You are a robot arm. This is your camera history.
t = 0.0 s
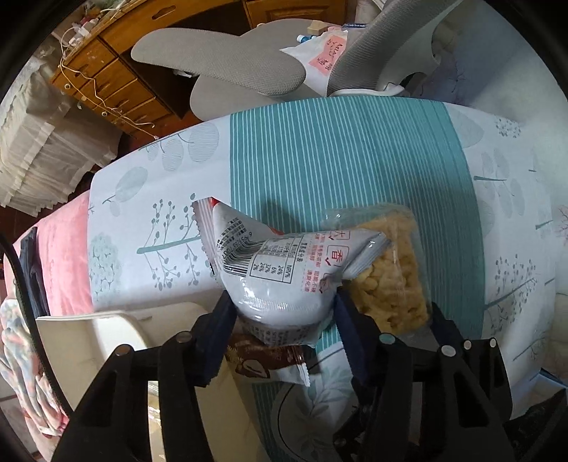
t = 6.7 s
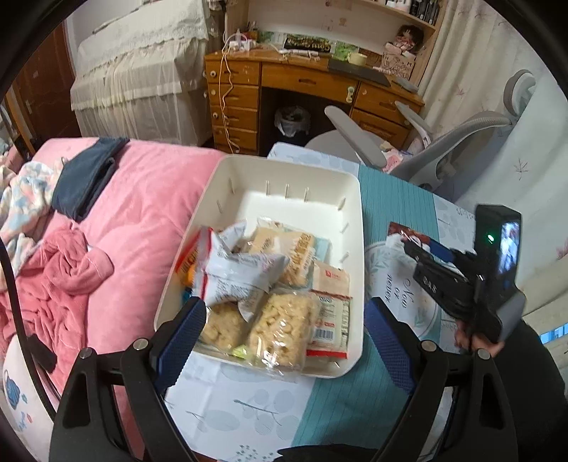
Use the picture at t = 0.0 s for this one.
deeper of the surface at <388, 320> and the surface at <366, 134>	The surface at <366, 134>
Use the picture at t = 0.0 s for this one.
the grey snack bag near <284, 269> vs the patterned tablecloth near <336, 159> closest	The grey snack bag
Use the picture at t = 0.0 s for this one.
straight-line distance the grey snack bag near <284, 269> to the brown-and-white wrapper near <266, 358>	9.1 centimeters
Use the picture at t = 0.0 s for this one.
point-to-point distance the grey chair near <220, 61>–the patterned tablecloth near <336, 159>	15.4 centimeters
